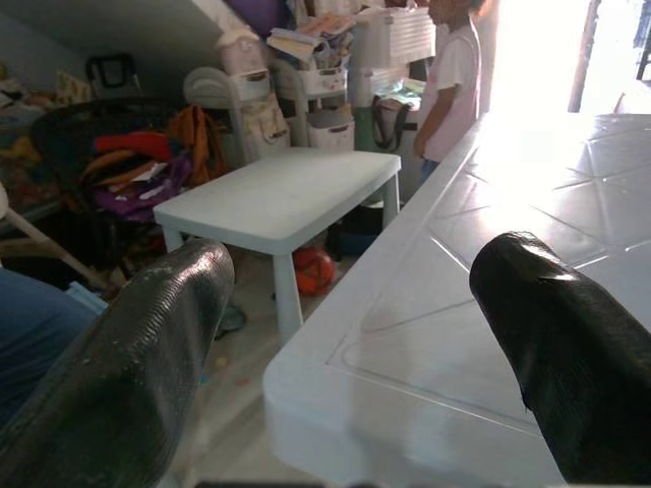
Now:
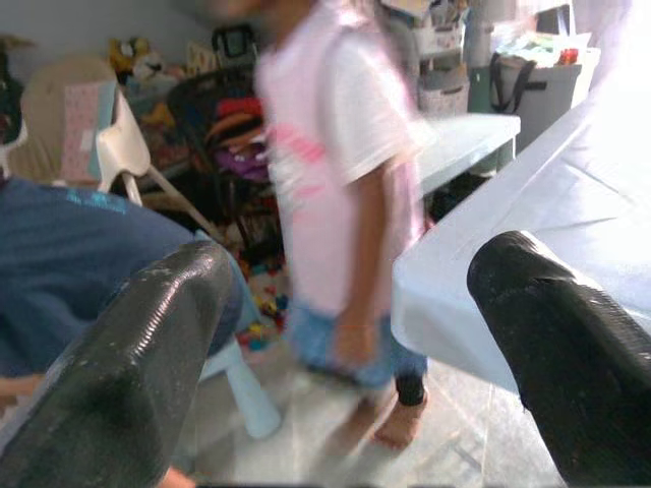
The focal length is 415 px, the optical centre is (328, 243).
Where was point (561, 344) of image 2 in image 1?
on the gripper
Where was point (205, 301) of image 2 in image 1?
on the gripper
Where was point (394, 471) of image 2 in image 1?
out of view
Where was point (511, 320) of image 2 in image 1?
on the gripper
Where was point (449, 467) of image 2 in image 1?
out of view
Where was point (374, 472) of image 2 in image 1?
out of view
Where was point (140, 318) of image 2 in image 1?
on the gripper
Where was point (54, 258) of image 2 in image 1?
out of view
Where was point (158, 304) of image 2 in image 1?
on the gripper
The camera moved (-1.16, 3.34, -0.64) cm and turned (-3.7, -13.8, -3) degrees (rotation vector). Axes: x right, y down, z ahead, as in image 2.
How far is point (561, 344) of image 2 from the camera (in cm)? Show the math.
In image 1: it moves with the camera, so can't triangulate
Depth: about 7.0 cm
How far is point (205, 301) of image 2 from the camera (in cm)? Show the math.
In image 1: it moves with the camera, so can't triangulate
Depth: about 8.7 cm
